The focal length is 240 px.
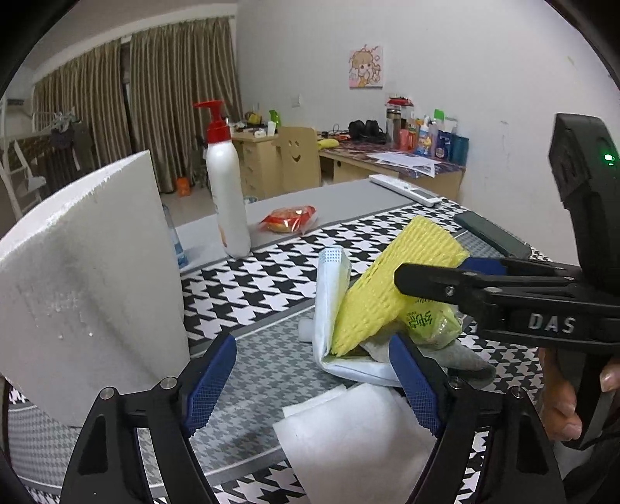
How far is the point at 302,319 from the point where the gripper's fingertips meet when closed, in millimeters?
79

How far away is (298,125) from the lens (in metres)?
1.98

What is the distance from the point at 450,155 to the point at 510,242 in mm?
852

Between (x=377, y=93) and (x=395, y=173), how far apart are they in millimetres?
925

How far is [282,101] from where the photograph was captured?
202.6 cm

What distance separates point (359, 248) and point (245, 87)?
11.694 ft

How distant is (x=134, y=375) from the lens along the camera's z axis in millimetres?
95

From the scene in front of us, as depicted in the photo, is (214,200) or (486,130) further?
(486,130)

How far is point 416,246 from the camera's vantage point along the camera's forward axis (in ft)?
0.48

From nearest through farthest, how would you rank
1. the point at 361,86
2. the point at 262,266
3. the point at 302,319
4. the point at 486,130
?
1. the point at 302,319
2. the point at 262,266
3. the point at 486,130
4. the point at 361,86

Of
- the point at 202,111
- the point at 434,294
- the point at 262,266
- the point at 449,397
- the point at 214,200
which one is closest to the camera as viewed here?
the point at 449,397

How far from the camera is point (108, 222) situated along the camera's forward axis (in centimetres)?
8.5

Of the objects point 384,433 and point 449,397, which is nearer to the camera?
point 449,397

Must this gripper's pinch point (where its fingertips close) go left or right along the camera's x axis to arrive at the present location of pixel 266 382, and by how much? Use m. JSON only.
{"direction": "left", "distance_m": 0.036}

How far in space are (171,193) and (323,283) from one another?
367.1 centimetres

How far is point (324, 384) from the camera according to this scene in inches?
6.74

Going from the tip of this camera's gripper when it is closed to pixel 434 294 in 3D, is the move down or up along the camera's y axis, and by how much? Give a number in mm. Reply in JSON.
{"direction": "up", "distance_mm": 22}

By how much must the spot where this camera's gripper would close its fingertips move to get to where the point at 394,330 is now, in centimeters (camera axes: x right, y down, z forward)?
(6.0, 0.9, 3.0)

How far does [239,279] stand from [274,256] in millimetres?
59

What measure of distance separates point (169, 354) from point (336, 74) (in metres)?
1.92

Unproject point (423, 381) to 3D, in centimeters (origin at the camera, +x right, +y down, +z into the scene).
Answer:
(3.9, 3.9, 7.1)

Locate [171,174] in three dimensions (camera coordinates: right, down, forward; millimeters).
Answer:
(-2088, -1420, 2894)

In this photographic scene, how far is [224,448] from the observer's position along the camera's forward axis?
0.12 metres

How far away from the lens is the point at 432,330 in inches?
5.76

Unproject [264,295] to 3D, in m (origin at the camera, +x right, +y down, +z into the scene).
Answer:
(-0.051, 0.027, 0.251)

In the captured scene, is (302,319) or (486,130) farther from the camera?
(486,130)

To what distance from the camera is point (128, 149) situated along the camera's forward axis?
7.590 ft
